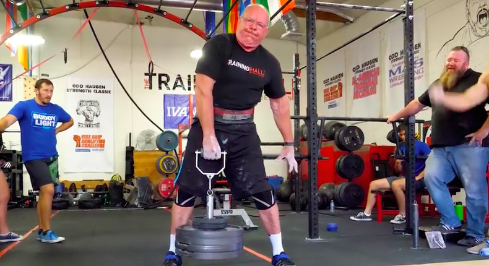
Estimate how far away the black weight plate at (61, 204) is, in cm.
676.2
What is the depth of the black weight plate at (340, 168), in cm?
605.1
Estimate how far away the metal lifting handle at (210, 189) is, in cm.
185.2
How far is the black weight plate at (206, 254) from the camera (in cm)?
167.8
